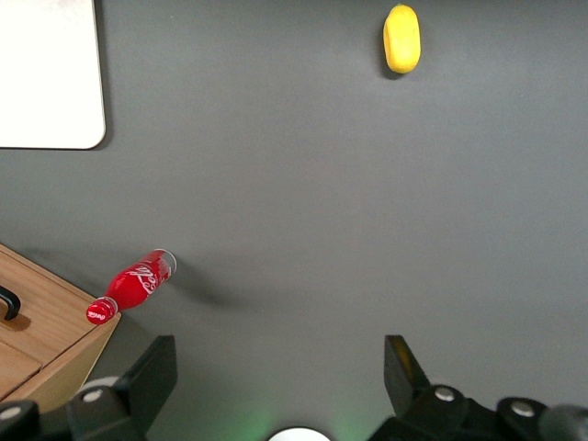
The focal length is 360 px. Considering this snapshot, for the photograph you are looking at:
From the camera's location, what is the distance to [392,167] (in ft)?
1.805

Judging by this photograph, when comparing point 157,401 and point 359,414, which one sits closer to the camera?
point 157,401

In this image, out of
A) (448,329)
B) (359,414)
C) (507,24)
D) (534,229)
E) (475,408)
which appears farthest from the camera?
(359,414)

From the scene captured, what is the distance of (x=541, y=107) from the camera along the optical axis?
0.527 metres

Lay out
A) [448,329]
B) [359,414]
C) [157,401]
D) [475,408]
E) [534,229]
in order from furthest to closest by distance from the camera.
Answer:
[359,414] > [448,329] > [534,229] > [157,401] > [475,408]

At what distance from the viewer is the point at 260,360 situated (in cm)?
63.1

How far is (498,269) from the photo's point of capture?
58.7cm

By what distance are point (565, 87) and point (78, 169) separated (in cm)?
75.6

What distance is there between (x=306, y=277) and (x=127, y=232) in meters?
0.305

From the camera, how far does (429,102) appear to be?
1.729 feet

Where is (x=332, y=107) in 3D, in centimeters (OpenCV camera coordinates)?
(5.1, -17.1, 52.9)

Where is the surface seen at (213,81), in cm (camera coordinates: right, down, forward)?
(-12.5, -20.7, 52.2)

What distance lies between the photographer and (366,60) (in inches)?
20.24

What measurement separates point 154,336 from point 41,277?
0.208 metres

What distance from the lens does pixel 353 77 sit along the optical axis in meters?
0.519

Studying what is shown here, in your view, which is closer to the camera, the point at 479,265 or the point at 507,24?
the point at 507,24

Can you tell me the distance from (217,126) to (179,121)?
5.8 cm

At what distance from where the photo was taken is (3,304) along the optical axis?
0.475m

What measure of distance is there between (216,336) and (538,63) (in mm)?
669

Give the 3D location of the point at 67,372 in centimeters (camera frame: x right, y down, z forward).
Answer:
(-32.7, 21.5, 49.7)

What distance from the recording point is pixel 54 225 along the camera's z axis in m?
0.580

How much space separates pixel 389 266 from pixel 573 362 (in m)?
0.385

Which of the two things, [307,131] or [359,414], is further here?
[359,414]
